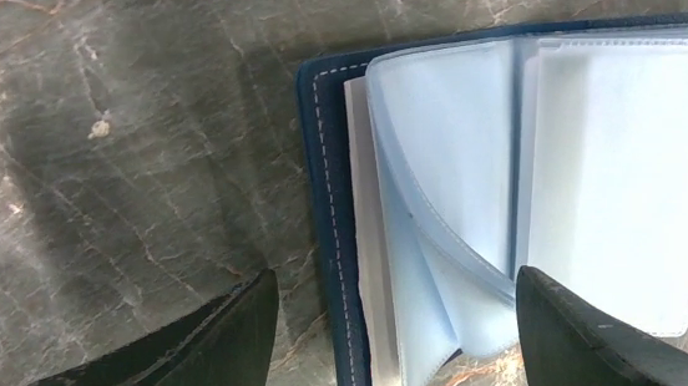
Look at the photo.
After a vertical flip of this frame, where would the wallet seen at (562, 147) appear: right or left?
right

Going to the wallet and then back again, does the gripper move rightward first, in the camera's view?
yes

